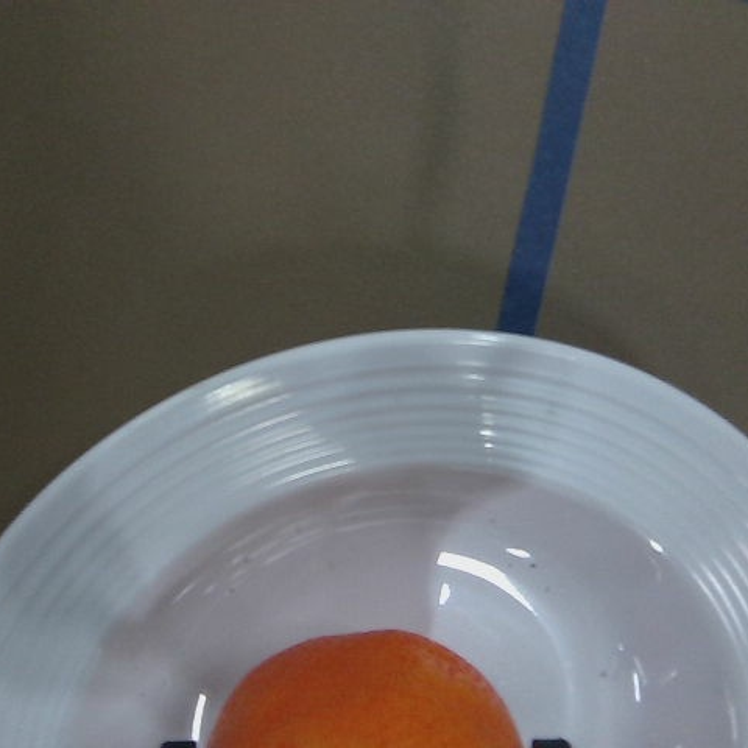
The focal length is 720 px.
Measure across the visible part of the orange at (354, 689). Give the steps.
Physical size ≈ 5.5 cm
Edges: (236, 689), (493, 689)
Size in the image = 493 − 236 = 257 px
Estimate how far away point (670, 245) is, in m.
0.181
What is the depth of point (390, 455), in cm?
16.0
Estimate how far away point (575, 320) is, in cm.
18.1
